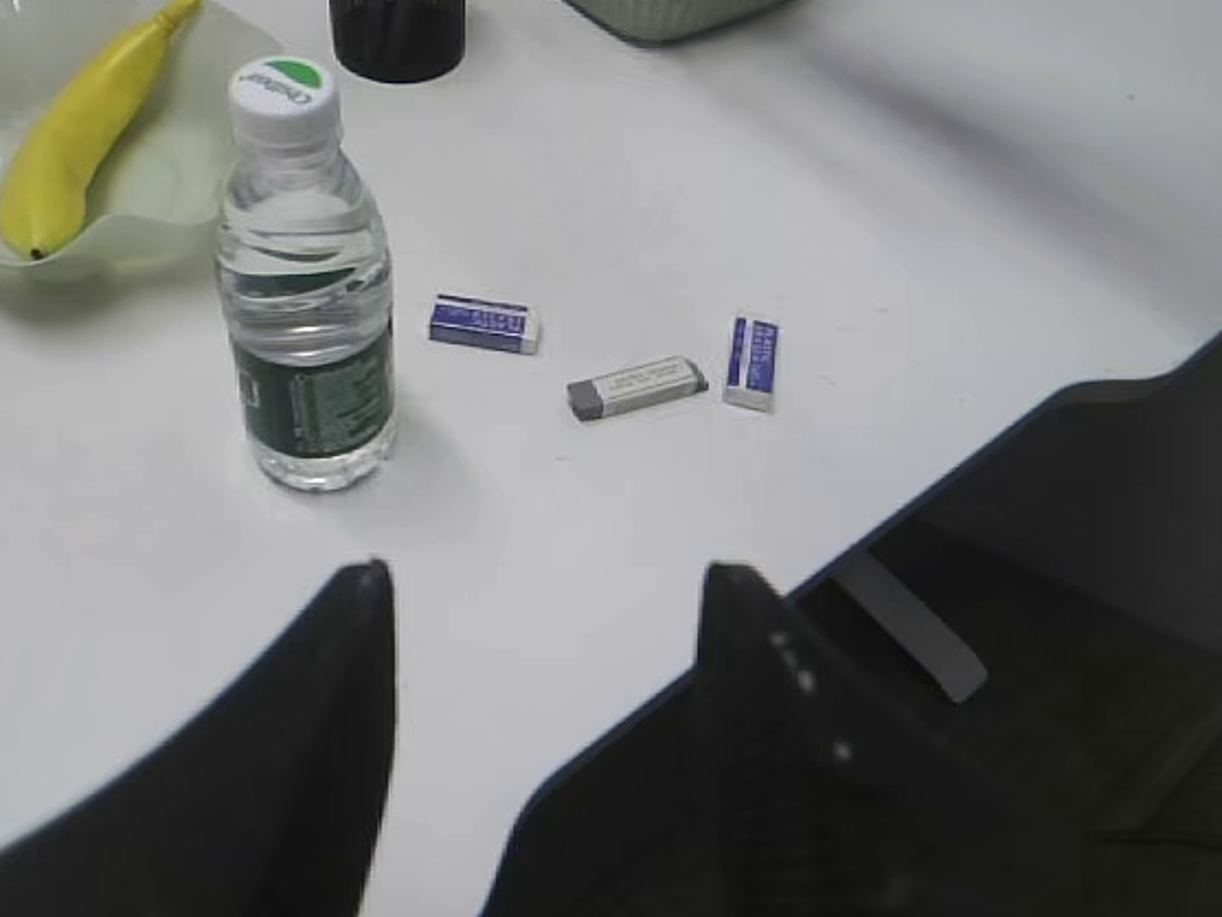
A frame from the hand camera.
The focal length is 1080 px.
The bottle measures 5.6 cm across.
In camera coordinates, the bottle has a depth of 33.9 cm.
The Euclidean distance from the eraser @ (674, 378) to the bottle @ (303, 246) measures 19.2 cm.
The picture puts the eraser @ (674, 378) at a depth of 46.8 cm.
